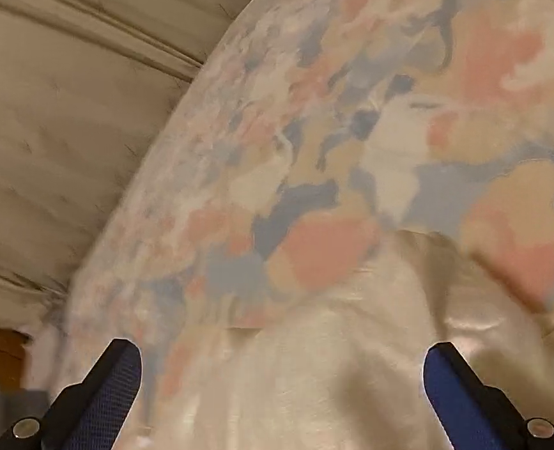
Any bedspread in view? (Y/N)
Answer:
Y.
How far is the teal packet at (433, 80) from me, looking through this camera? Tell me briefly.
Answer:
This photo doesn't show any teal packet.
